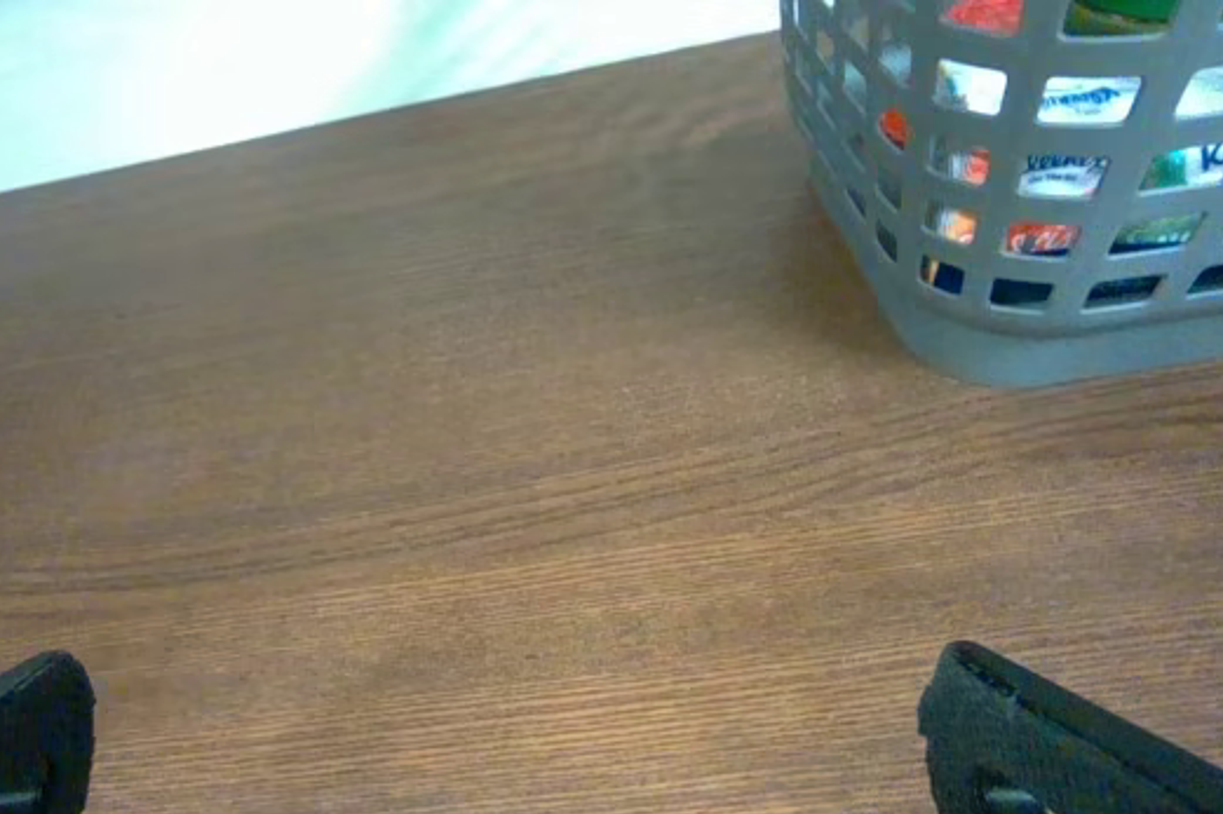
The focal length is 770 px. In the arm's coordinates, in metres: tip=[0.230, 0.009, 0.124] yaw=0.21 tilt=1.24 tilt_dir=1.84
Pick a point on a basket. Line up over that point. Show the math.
Basket: pixel (1052, 155)
Going straight down, the gripper lands: below the picture
Offset right in the picture ≈ 0.142 m
Offset up in the picture ≈ 0.161 m
Picture right, in the arm's axes = (cos(yaw), sin(yaw)) = (cos(0.21), sin(0.21)) = (0.978, 0.208)
Picture up, in the arm's axes = (-sin(yaw), cos(yaw)) = (-0.208, 0.978)
Move = offset right × picture right + offset up × picture up = 0.142 × (0.978, 0.208) + 0.161 × (-0.208, 0.978) = (0.105, 0.187) m
Target = tip + move = (0.230, 0.009) + (0.105, 0.187) = (0.335, 0.196) m
Distance to move = √(0.105² + 0.187²) = 0.214 m
Lined up before the move (within 0.02 m)? 0.214 ≥ 0.02, so no
